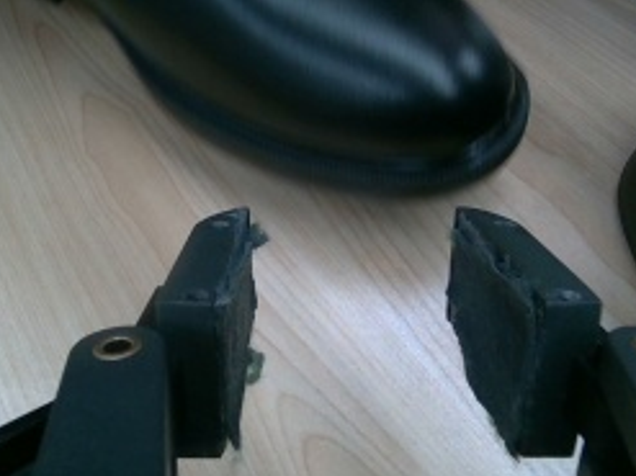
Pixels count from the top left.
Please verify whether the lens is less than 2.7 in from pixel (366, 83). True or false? False
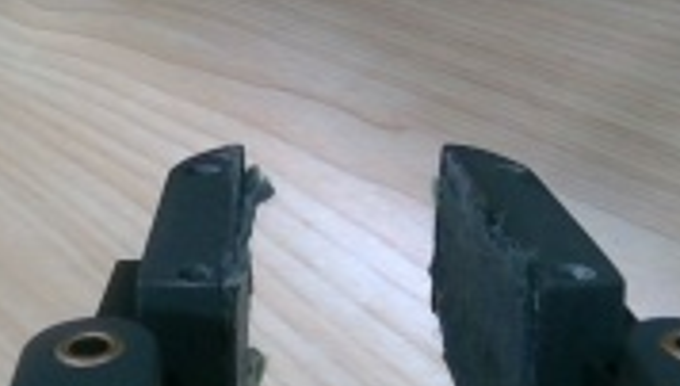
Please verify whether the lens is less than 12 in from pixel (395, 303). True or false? True
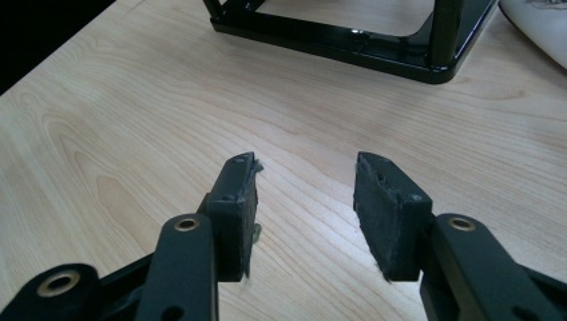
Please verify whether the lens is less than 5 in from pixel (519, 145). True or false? False
